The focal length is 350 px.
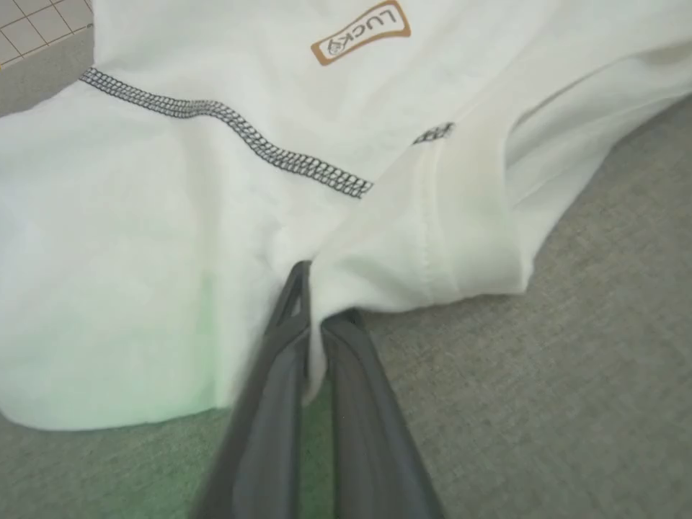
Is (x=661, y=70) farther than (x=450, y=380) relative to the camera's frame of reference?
Yes

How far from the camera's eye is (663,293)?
10.4 cm

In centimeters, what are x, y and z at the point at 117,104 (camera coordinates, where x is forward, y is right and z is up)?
(14.1, -10.1, 6.9)

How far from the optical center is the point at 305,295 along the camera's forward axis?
9.1cm

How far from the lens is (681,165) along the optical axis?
12.1 centimetres

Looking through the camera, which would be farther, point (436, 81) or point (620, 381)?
point (436, 81)

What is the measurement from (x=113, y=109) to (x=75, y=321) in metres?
0.094

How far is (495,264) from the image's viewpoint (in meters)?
0.093

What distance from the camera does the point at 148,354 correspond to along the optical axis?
103mm

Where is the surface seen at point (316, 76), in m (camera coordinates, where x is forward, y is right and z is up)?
(0.141, -0.012, 0.075)

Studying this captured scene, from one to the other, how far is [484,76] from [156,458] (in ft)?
0.538

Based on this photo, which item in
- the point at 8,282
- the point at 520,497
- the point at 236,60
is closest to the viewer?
the point at 520,497

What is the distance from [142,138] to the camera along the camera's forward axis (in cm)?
13.5

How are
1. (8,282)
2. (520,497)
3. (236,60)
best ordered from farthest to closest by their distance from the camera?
1. (236,60)
2. (8,282)
3. (520,497)

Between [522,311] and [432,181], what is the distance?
43 millimetres

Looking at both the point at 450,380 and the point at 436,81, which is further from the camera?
the point at 436,81

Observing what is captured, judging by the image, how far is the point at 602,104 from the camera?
11.5cm

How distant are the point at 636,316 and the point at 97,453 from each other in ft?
0.509

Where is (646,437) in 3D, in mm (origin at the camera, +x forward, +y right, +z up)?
(90, 71, -42)

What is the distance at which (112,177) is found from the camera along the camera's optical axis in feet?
0.423

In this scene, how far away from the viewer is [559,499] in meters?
0.085

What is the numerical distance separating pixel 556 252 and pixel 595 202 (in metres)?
0.023

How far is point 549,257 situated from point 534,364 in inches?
1.25
